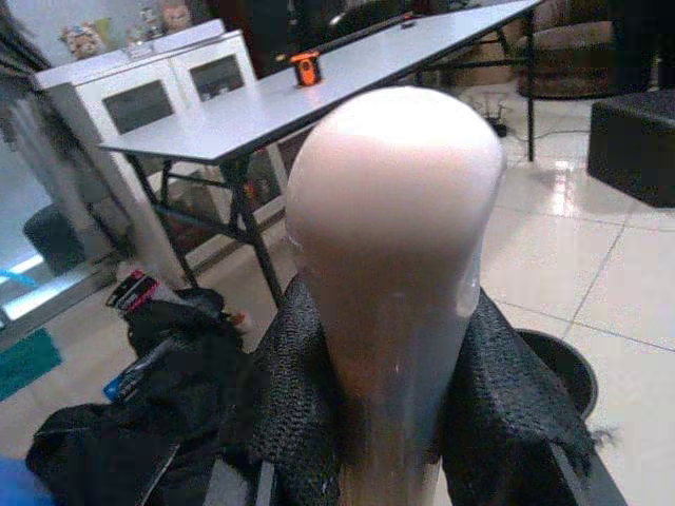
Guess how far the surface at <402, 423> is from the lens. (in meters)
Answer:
0.065 meters from the camera.
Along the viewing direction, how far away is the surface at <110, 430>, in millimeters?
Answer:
About 827 millimeters from the camera.
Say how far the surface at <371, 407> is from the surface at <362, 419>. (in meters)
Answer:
They're about 0.004 meters apart.
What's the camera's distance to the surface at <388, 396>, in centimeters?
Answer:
Maybe 6.2 centimeters.
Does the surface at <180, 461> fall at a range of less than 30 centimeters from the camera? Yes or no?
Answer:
No
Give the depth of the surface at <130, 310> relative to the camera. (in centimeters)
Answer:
About 116.4 centimeters from the camera.
